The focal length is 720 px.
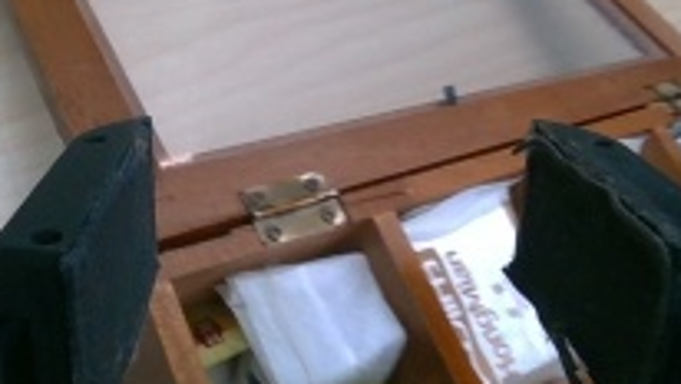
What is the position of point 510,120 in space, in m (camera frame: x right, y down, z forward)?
(0.053, -0.023, 0.228)

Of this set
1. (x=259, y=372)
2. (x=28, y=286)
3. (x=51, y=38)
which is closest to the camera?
(x=28, y=286)

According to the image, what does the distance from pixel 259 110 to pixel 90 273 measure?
0.179 m

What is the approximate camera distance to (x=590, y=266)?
0.285ft

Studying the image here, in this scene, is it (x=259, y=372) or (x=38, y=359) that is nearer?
(x=38, y=359)

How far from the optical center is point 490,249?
216 millimetres

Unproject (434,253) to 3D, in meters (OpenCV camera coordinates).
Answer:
(0.026, 0.017, 0.206)

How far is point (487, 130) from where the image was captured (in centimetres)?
22.1

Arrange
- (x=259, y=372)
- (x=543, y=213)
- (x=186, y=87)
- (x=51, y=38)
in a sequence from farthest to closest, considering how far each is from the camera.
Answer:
(x=186, y=87) → (x=51, y=38) → (x=259, y=372) → (x=543, y=213)

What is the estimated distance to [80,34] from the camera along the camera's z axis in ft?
0.605

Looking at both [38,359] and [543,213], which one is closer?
[38,359]

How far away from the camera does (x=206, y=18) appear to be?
0.839 ft

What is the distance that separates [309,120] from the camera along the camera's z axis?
255mm

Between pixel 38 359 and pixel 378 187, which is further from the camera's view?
pixel 378 187

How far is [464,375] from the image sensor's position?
174 mm

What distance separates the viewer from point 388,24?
299 mm

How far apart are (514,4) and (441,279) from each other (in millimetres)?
191

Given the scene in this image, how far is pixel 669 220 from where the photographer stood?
7.7 cm

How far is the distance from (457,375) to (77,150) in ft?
0.377

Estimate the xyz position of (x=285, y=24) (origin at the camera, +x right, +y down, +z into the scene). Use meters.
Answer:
(-0.021, -0.064, 0.272)

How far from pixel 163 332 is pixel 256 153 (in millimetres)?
54

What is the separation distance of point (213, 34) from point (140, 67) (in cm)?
3.3

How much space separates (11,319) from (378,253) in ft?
0.399
